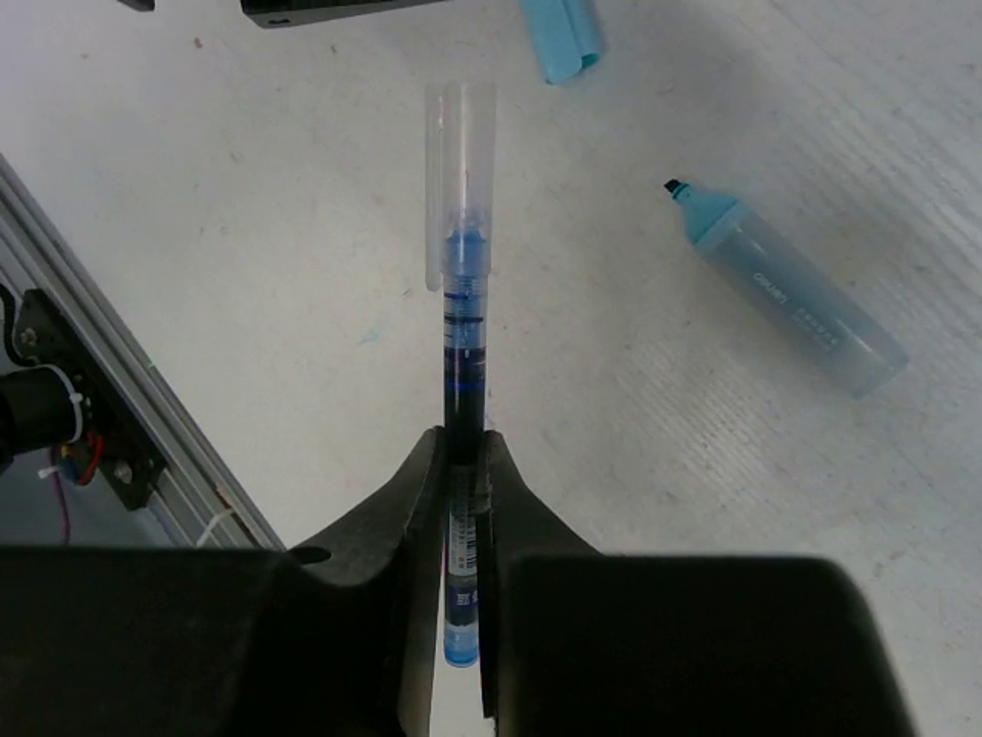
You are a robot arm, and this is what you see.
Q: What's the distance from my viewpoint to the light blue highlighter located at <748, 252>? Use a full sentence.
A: In this image, the depth of the light blue highlighter located at <748, 252> is roughly 0.211 m.
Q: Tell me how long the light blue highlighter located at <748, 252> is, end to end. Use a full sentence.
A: The actual length of the light blue highlighter located at <748, 252> is close to 0.103 m.
